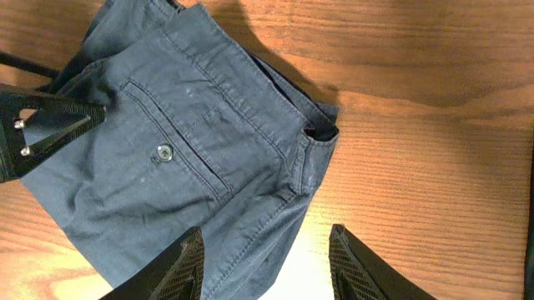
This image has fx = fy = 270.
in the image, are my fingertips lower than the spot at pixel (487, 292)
no
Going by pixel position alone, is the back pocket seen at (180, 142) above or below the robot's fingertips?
above
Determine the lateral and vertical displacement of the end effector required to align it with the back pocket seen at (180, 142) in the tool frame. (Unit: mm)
left by 79 millimetres, then down by 28 millimetres
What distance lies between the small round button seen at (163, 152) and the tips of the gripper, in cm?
18.5 centimetres
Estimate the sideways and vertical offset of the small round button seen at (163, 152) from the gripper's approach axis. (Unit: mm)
left by 94 millimetres, then down by 36 millimetres
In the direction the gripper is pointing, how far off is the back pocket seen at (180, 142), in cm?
15.8 centimetres
